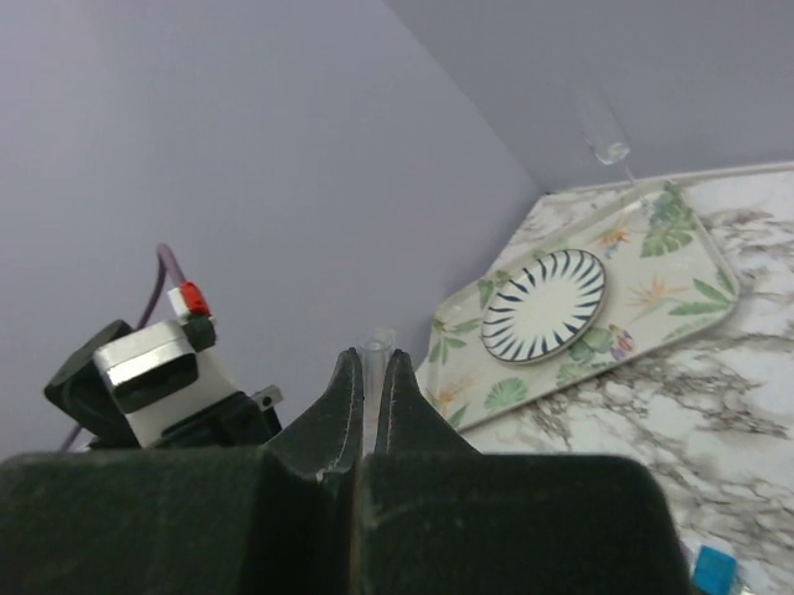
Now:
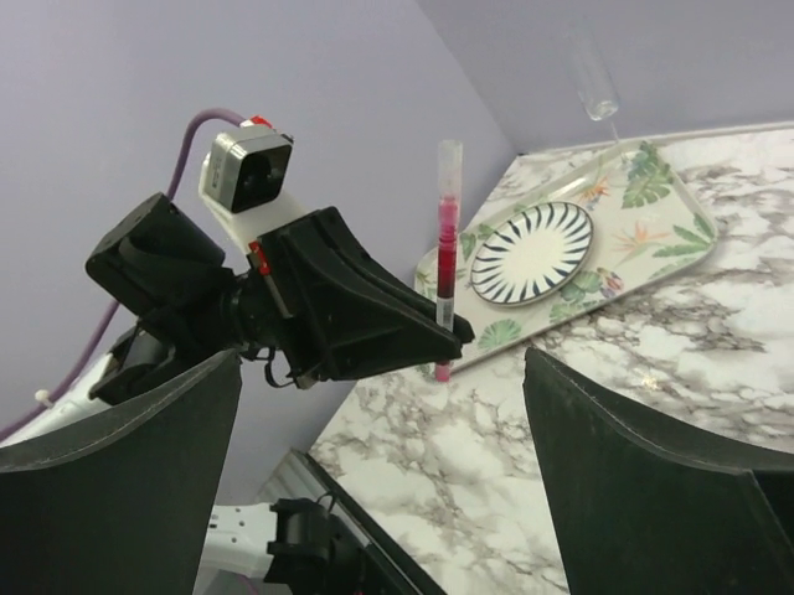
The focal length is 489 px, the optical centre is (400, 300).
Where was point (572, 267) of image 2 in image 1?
[582, 323]
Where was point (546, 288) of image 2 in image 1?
[554, 345]
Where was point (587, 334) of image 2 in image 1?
[594, 400]
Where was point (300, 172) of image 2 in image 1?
[309, 226]
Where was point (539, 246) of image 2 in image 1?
[552, 297]
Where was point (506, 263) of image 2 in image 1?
[518, 315]
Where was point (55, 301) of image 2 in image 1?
hidden
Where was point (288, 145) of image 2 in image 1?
moved
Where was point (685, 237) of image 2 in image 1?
[705, 293]
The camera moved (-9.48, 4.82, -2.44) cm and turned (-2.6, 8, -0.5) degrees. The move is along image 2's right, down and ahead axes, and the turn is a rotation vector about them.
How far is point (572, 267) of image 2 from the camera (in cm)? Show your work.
Same point in image 1: (582, 323)
Lens distortion: small
Without the rotation = (582, 323) rotated by (2.6, -8, 0.5) degrees = (507, 302)
Disparity in x = 507 - 572 = -65 px
Pixels from centre = 507 - 400 = 107 px
Depth = (focal length × move right - pixels from centre × move ahead) / disparity = (489 × (-9.48) - 107 × (-2.44)) / (-65) = (-4635.72 - (-261.08)) / (-65) = -4374.64 / (-65) = 67.3 cm
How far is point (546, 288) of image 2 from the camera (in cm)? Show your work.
Same point in image 1: (554, 345)
Lens distortion: small
Without the rotation = (554, 345) rotated by (2.6, -8, 0.5) degrees = (481, 323)
Disparity in x = 481 - 546 = -65 px
Pixels from centre = 481 - 400 = 81 px
Depth = (focal length × move right - pixels from centre × move ahead) / disparity = (489 × (-9.48) - 81 × (-2.44)) / (-65) = (-4635.72 - (-197.64)) / (-65) = -4438.08 / (-65) = 68.3 cm
